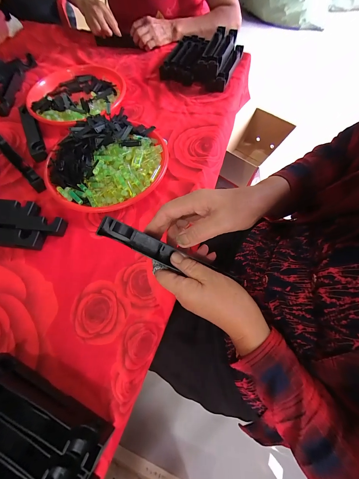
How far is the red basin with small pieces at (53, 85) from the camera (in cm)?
54.8
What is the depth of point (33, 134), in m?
0.49
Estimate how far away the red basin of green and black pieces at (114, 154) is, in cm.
43.1
